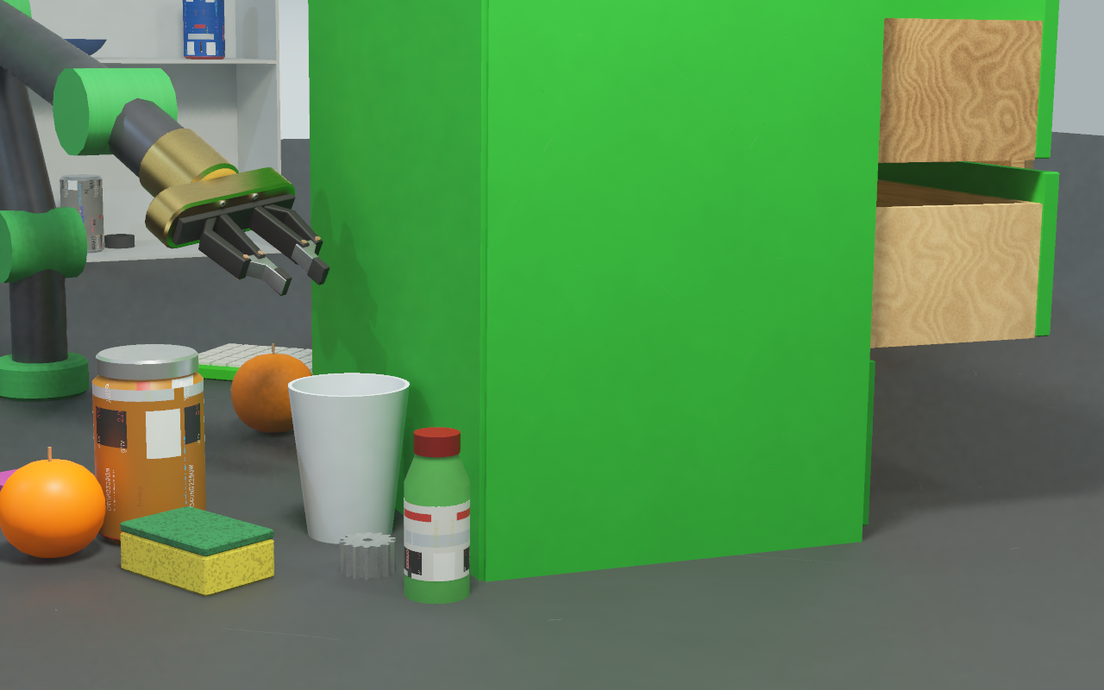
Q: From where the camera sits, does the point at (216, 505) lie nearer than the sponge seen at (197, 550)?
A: No.
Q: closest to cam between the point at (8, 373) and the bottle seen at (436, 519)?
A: bottle seen at (436, 519)
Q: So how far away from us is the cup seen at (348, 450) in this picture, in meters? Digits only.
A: 1.26
